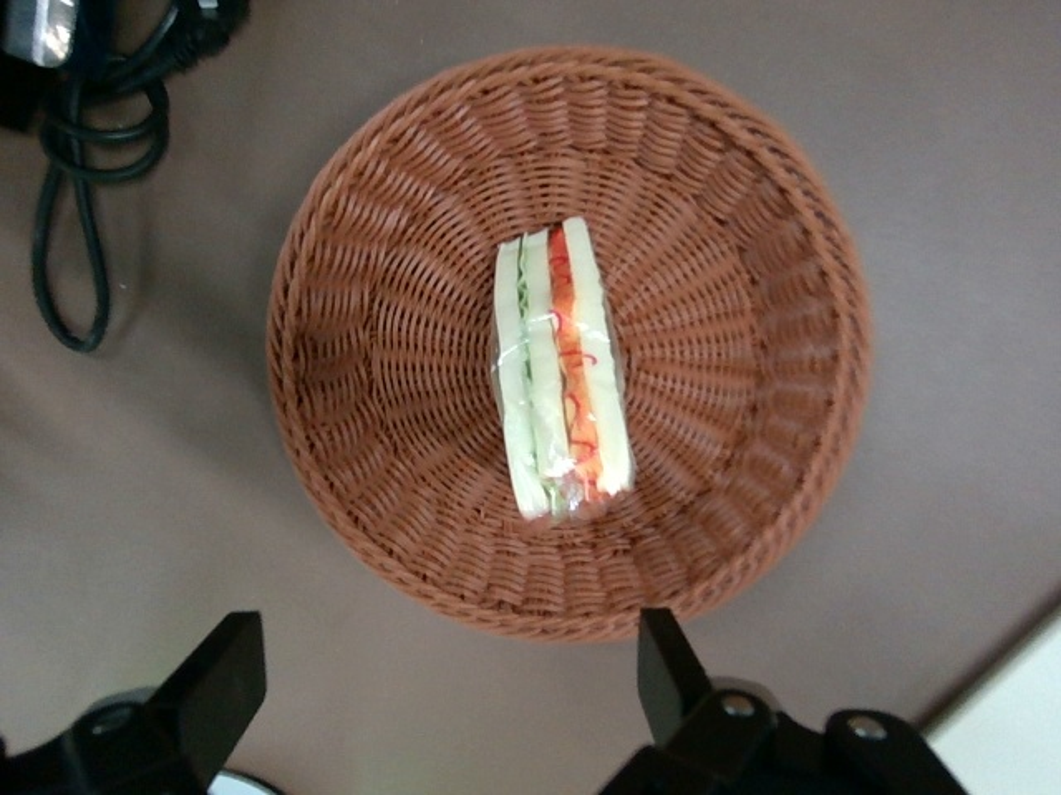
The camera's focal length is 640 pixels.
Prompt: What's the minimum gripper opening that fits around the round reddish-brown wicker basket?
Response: ~28.9 cm

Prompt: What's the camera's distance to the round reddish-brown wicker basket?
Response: ~32.3 cm

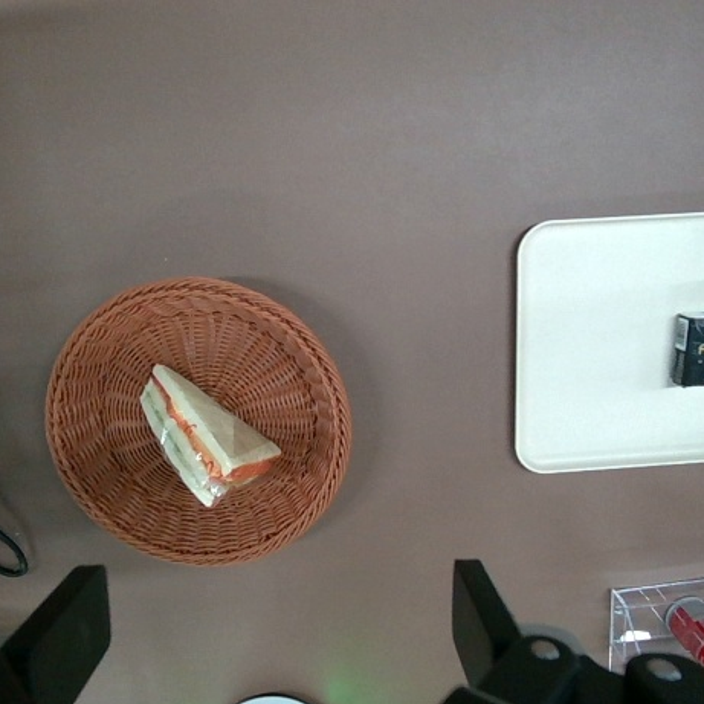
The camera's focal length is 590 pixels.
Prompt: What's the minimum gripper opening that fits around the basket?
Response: ~28.9 cm

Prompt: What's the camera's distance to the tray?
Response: ~60.7 cm

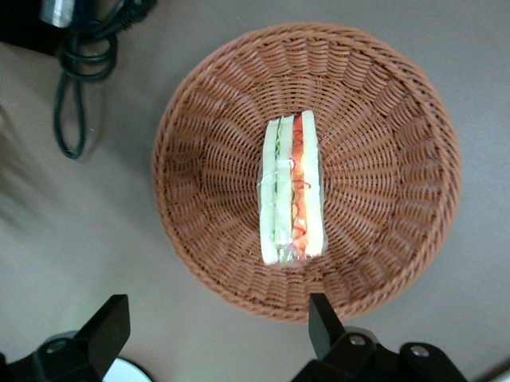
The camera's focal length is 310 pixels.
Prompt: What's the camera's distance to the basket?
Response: ~31.1 cm

